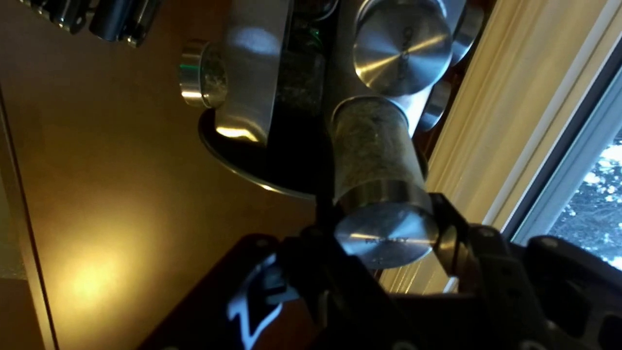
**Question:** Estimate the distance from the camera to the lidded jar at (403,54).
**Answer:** around 0.171 m

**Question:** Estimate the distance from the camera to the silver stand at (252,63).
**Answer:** around 0.200 m

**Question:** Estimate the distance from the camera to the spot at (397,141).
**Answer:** around 0.165 m

